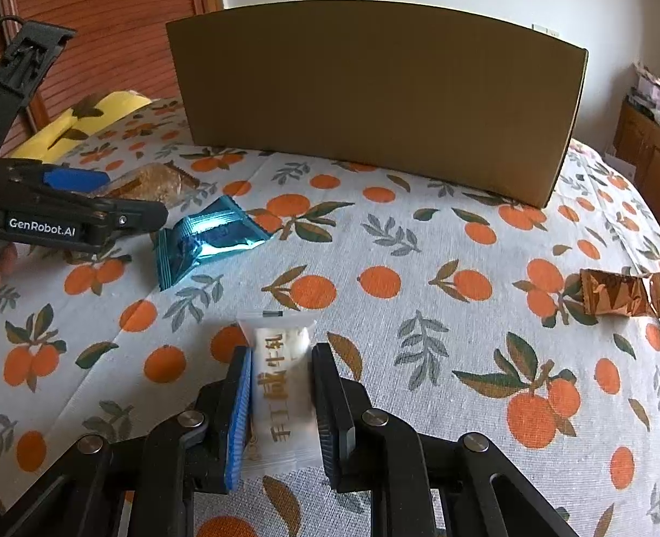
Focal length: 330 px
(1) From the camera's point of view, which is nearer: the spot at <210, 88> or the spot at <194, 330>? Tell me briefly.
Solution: The spot at <194, 330>, it seems.
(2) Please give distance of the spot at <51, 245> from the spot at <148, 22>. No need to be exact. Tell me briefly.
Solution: roughly 39 inches
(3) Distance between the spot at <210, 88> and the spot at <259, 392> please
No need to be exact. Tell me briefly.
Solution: Best guess: 9 inches.
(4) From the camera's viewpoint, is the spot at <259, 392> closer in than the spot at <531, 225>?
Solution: Yes.
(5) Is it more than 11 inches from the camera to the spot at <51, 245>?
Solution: No.
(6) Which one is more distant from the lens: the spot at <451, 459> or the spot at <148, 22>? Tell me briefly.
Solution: The spot at <148, 22> is the farther one.
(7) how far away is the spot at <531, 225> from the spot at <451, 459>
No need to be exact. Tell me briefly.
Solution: It's about 7 inches.
